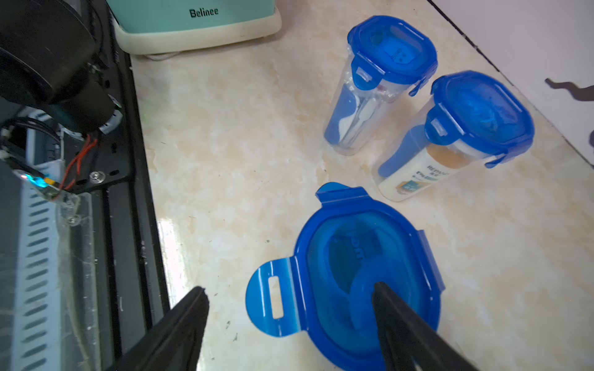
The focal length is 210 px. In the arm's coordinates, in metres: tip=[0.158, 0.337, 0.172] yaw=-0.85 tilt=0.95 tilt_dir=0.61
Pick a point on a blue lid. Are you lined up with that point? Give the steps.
Blue lid: pixel (394, 53)
Spot straight below the gripper: (286, 296)
Error right in the picture ≈ 0.102 m
Error up in the picture ≈ 0.194 m
Picture right, in the arm's axes = (cos(yaw), sin(yaw)) = (cos(-0.85), sin(-0.85)) = (0.660, -0.751)
Picture up, in the arm's axes = (-sin(yaw), cos(yaw)) = (0.751, 0.660)
Move = error right × picture right + error up × picture up = 0.102 × (0.660, -0.751) + 0.194 × (0.751, 0.660) = (0.213, 0.051) m
New position = tip + move = (0.158, 0.337) + (0.213, 0.051) = (0.371, 0.388) m
Distance to move = √(0.213² + 0.051²) = 0.219 m
Lined up (within 0.02 m)? 0.219 ≥ 0.02, so no
